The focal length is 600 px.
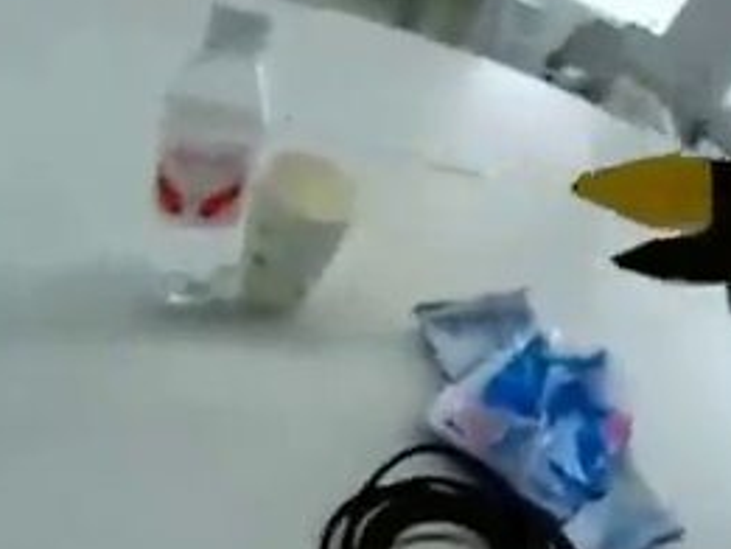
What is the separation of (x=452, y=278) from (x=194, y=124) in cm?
25.9

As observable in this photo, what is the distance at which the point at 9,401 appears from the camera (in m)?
0.257

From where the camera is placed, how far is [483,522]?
288mm

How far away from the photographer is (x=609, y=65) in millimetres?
2371

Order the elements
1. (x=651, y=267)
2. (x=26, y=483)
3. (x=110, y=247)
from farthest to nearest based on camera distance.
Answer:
(x=110, y=247)
(x=651, y=267)
(x=26, y=483)

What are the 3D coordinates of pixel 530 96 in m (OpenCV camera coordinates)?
(0.309, -0.361, 1.105)

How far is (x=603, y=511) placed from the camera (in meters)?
0.320

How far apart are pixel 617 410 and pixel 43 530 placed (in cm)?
35.8

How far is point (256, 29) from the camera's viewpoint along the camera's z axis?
0.268m

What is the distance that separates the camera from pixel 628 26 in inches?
87.24

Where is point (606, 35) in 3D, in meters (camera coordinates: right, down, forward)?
(1.067, -1.185, 2.487)

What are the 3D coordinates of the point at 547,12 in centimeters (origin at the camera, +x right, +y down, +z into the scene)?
(115.6, -185.0, 366.6)

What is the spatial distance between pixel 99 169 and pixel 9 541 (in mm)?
302

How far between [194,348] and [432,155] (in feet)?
1.367

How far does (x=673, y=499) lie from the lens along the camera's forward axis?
0.369 meters

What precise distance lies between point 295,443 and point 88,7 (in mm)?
747

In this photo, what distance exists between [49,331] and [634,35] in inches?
103.32

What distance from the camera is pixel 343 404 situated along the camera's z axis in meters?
0.331

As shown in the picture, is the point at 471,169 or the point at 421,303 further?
the point at 471,169

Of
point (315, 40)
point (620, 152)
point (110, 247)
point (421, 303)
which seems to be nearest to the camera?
point (110, 247)

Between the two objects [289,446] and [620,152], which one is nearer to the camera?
[289,446]

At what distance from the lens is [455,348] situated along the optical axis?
1.279 feet

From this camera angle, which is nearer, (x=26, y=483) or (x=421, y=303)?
(x=26, y=483)
